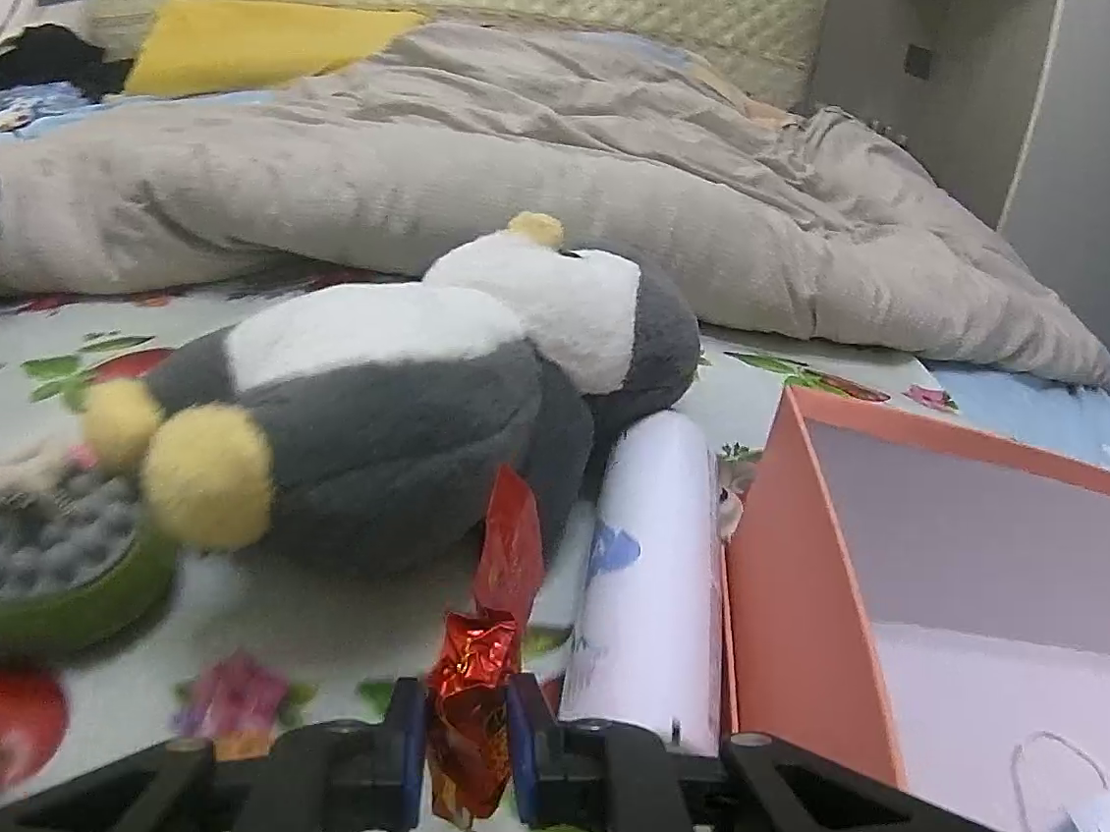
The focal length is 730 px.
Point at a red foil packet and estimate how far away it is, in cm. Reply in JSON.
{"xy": [467, 729], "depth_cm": 14.2}
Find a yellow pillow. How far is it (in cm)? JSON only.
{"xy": [204, 46], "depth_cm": 125.8}
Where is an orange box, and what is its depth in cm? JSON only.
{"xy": [996, 627], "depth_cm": 31.6}
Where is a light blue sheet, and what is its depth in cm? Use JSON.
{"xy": [1078, 423], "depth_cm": 53.4}
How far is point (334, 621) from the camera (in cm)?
31.0
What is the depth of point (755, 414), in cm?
43.7
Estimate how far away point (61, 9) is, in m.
1.34
